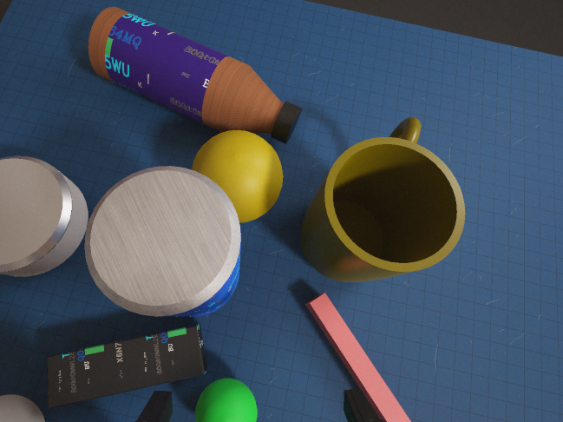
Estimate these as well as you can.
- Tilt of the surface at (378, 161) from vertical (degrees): 0°
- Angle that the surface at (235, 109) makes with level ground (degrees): 53°
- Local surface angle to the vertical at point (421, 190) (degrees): 1°
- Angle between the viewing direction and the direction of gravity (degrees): 20°
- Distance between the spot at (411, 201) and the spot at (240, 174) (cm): 12 centimeters
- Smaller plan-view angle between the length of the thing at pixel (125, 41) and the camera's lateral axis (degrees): 24°
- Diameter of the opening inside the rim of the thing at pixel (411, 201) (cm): 7 centimeters
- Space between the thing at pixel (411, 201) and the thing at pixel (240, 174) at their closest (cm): 2 centimeters
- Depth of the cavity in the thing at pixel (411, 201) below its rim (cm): 9 centimeters
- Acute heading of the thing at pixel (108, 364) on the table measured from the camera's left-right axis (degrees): 13°
